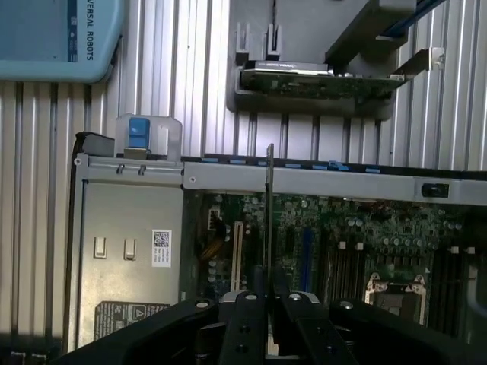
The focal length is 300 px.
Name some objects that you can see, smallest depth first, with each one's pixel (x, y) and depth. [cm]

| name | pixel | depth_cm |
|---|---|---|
| open computer server chassis | [148, 237] | 20.1 |
| gray plastic holder | [165, 137] | 22.5 |
| green motherboard | [381, 253] | 35.9 |

